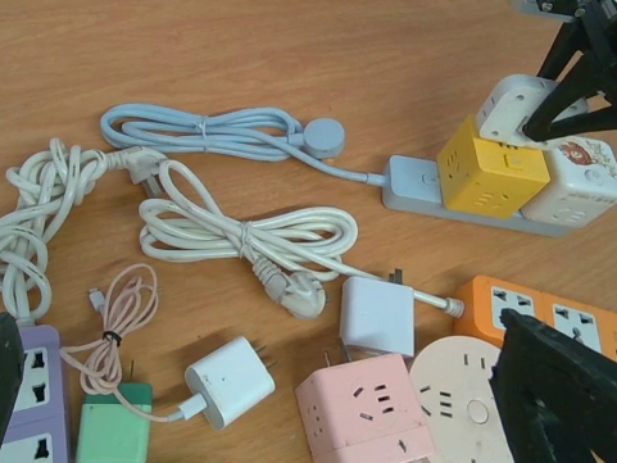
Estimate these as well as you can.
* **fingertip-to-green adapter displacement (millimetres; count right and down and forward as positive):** [-83, +199, +120]
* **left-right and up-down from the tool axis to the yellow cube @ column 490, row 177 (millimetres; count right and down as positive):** [+177, +103]
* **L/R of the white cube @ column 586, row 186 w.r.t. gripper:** right
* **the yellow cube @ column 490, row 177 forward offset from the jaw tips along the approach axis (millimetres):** 270
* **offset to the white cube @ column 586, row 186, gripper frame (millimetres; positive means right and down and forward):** [+253, +111, +270]
